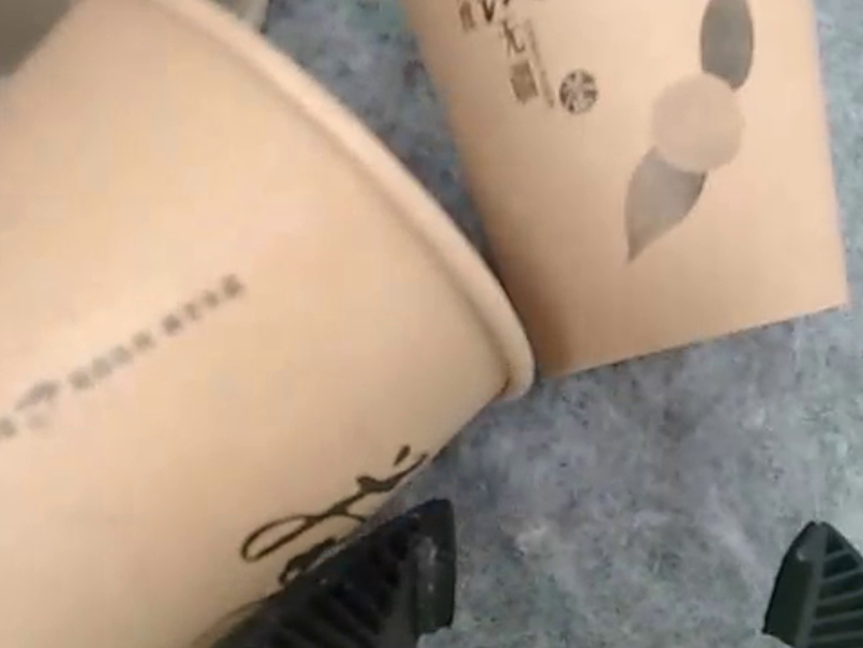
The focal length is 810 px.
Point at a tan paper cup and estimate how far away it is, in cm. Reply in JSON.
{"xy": [639, 127], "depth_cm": 11.2}
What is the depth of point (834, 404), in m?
0.180
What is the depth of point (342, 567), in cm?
10.7
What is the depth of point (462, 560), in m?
0.146
